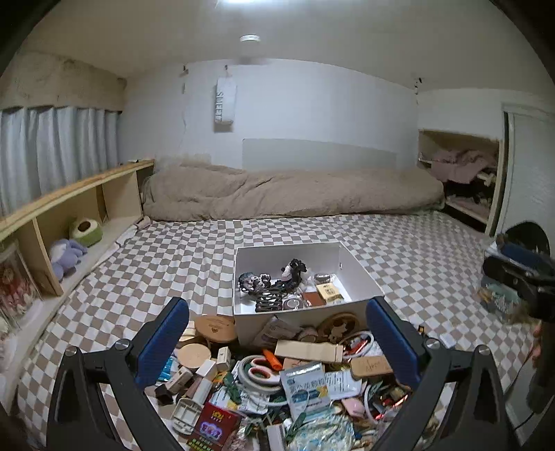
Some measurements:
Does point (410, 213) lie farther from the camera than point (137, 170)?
yes
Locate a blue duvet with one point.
I don't see any blue duvet in this image.
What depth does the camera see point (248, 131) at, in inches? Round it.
About 48 in from the camera.
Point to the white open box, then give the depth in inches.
(360, 269), 20 in
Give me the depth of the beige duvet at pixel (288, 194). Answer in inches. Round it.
About 44 in from the camera.
